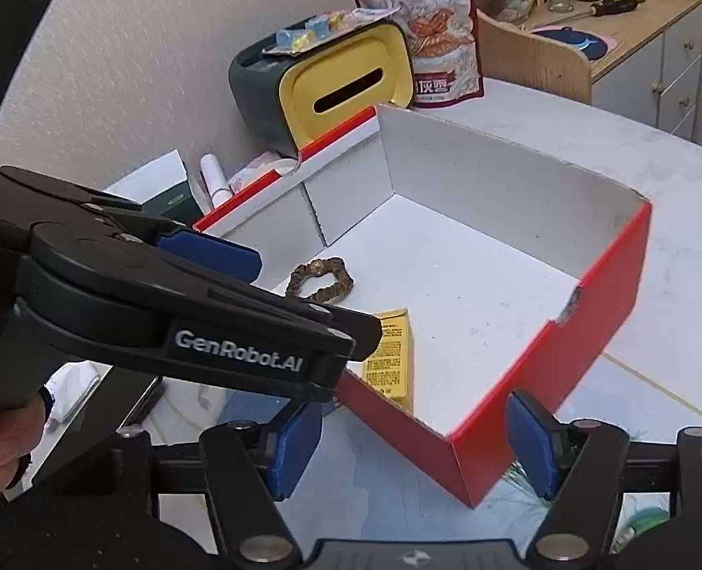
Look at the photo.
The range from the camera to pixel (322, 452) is 14 in.
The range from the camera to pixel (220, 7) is 23 in.
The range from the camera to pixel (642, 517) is 9 in.
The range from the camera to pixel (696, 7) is 29 in.
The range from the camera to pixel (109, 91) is 22 in.
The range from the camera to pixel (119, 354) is 4 in.
